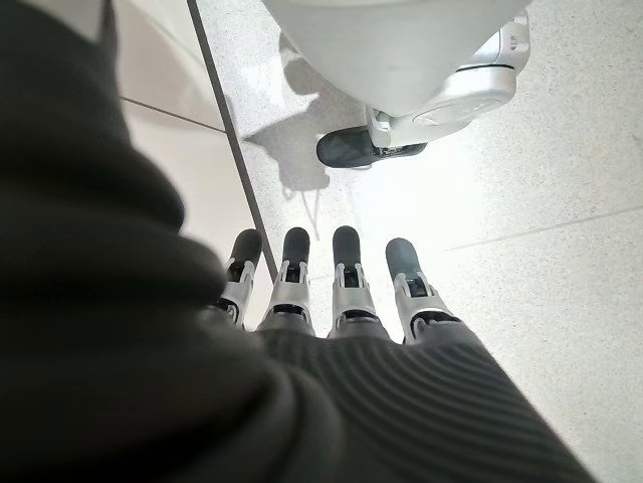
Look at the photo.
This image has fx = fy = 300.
- Of the point at (309, 175) and the point at (227, 176), is the latter farther from the camera? Answer yes or no.
- no
- Using depth, how far is the point at (227, 176) from the point at (526, 359)? Tell me briefly.
- Looks like 56.6 cm.
- What distance is the point at (240, 188) from the camera at? Tell me briefly.
- About 46.8 cm.
- What's the distance from my viewpoint to the point at (586, 96)? Answer in a sentence.
- Its depth is about 42.0 cm.
